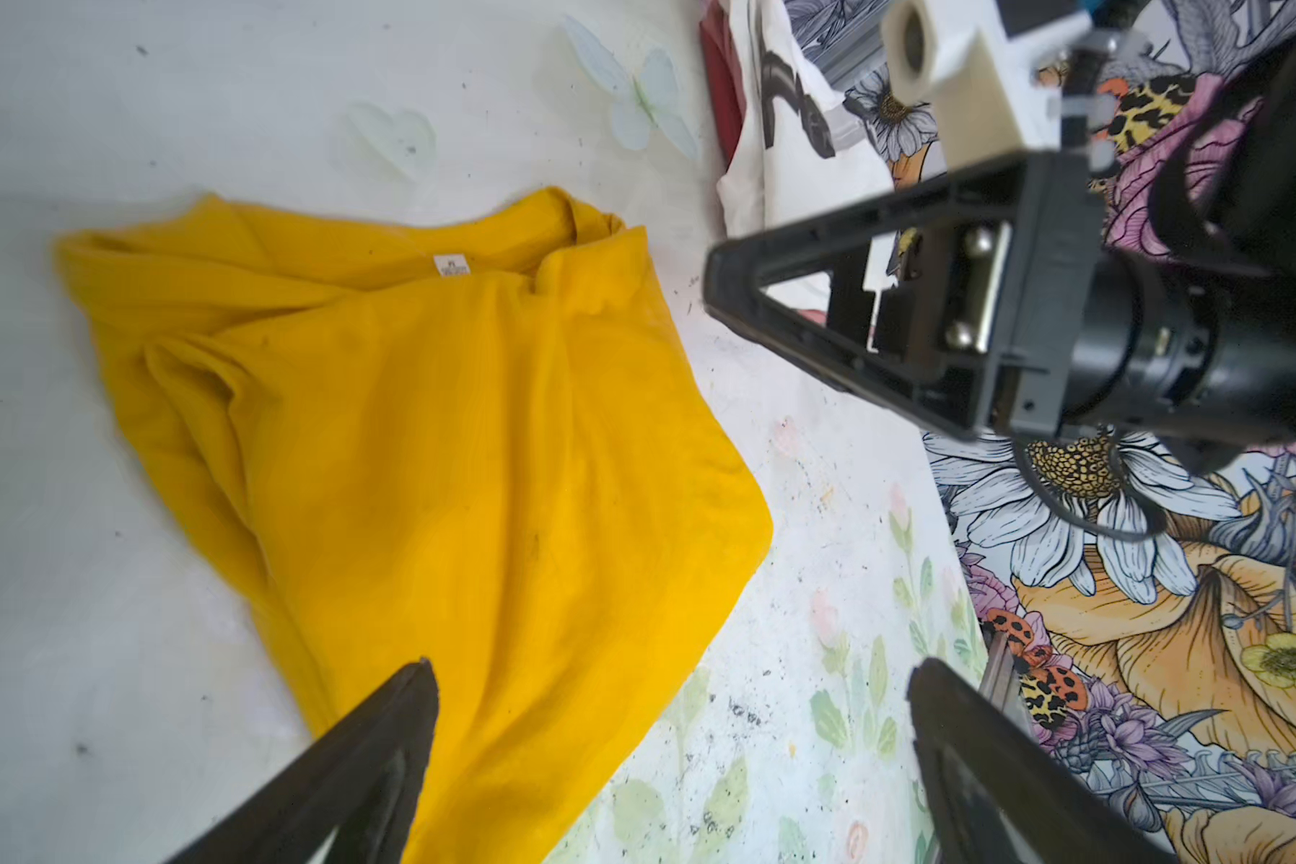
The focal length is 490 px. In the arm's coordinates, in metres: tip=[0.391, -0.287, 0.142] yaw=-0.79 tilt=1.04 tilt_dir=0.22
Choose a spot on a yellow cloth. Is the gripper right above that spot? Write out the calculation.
Yellow cloth: pixel (444, 462)
Where the gripper would land: (460, 657)
Gap right in the picture ≈ -0.016 m
Gap up in the picture ≈ 0.062 m
Picture right, in the arm's axes = (cos(yaw), sin(yaw)) = (cos(-0.79), sin(-0.79)) = (0.704, -0.710)
Picture up, in the arm's axes = (-sin(yaw), cos(yaw)) = (0.710, 0.704)
Move = gap right × picture right + gap up × picture up = -0.016 × (0.704, -0.710) + 0.062 × (0.710, 0.704) = (0.033, 0.055) m
New position = tip + move = (0.391, -0.287) + (0.033, 0.055) = (0.424, -0.232) m
Length of the move = √(0.033² + 0.055²) = 0.064 m
Lined up (within 0.02 m)? 0.064 ≥ 0.02, so no
